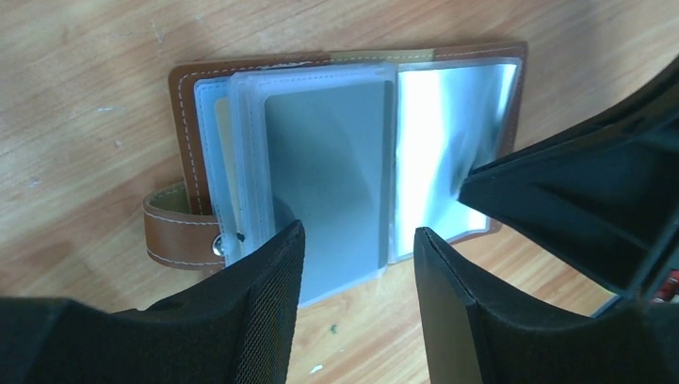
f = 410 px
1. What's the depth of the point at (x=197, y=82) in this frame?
13.7 cm, roughly.
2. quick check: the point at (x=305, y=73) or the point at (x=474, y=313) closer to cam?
The point at (x=474, y=313).
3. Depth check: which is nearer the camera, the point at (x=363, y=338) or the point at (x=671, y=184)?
The closer one is the point at (x=671, y=184).
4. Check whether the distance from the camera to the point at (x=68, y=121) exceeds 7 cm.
Yes.
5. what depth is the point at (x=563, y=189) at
16.0 cm or so.
